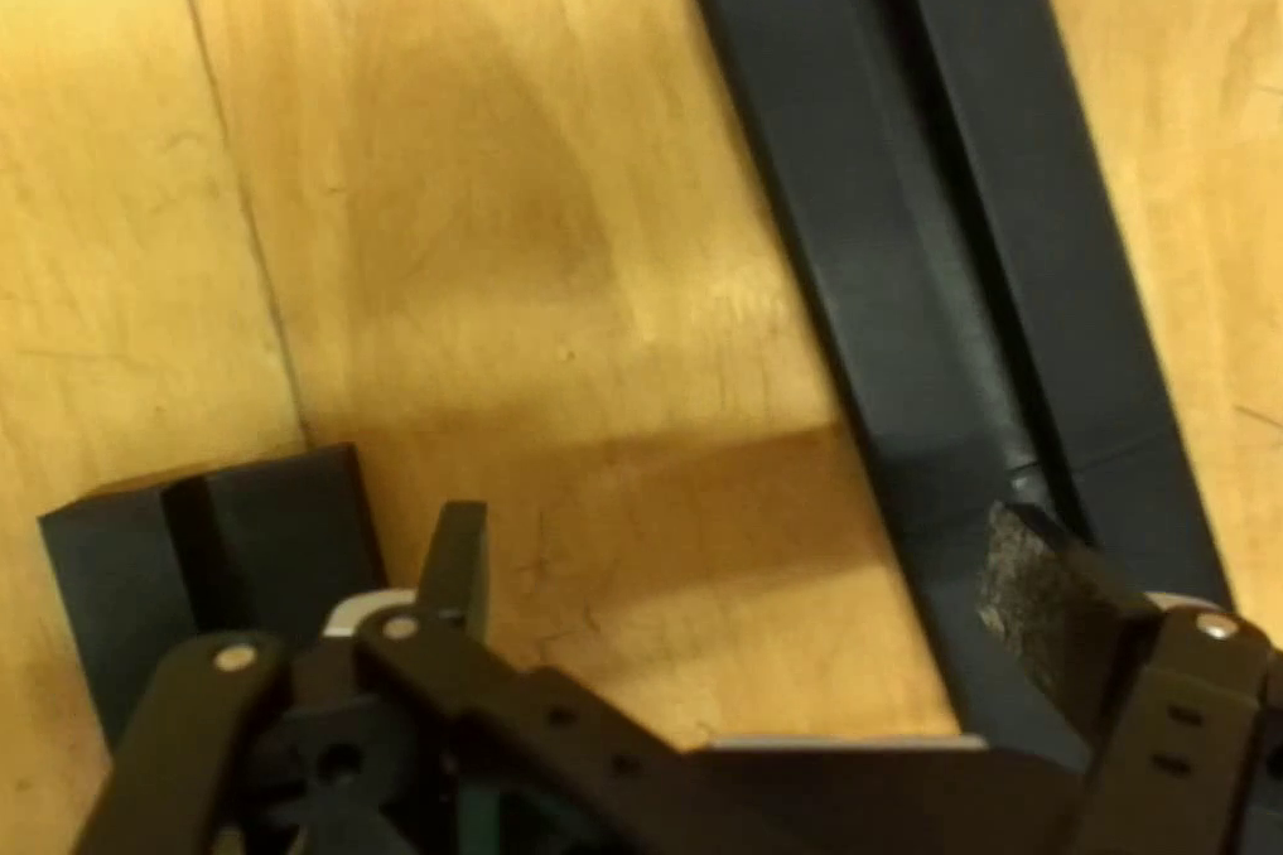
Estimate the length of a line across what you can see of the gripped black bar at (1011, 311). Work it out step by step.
Real size ≈ 6.7 cm
Endpoints: (836, 371), (1127, 272)
Size in the image = √((1127 - 836)² + (371 - 272)²) = 307 px
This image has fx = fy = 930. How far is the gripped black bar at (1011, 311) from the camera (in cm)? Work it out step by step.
Distance = focal length · real size / size in the image = 930 · 6.7 / 307 = 20.3 cm
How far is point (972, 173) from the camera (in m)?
0.20
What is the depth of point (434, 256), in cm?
20.0
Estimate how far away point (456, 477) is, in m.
0.21
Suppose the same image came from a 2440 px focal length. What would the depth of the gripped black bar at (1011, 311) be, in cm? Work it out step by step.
Distance = focal length · real size / size in the image = 2440 · 6.7 / 307 = 53.3 cm
